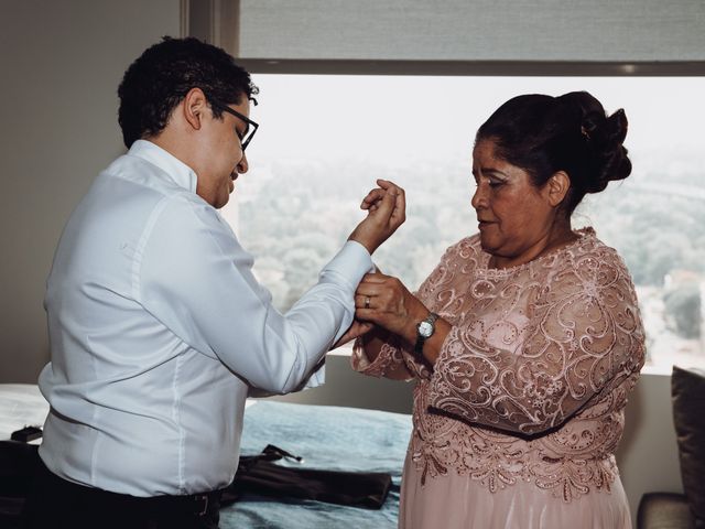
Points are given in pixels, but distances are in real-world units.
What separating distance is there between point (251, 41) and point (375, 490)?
88.5 inches

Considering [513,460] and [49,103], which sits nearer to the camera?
[513,460]

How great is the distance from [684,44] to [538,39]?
599mm

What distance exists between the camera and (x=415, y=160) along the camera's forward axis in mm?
3865

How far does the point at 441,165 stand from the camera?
3838 millimetres

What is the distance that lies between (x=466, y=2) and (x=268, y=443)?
6.61 feet

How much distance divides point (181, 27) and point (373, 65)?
92 cm

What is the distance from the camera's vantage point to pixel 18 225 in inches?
158

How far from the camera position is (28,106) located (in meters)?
3.97

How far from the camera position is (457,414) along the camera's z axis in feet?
5.16

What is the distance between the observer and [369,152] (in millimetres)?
3902

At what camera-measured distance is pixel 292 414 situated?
304cm

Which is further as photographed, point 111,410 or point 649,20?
point 649,20

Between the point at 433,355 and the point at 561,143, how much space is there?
506 mm

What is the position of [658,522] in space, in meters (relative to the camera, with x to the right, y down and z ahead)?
(1.17, 0.99, 3.12)

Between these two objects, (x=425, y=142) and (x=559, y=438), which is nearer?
(x=559, y=438)

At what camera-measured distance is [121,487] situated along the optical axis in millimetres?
1310

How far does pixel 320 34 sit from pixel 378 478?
6.82ft

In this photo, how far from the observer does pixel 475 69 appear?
3.58m

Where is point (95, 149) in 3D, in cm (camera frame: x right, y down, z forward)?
(-124, -55, 393)

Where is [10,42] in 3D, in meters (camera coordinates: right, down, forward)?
(-1.65, -1.07, 3.95)

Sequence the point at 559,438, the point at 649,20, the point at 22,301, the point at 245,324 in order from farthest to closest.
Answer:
the point at 22,301 → the point at 649,20 → the point at 559,438 → the point at 245,324

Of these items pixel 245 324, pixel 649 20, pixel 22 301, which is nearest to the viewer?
pixel 245 324
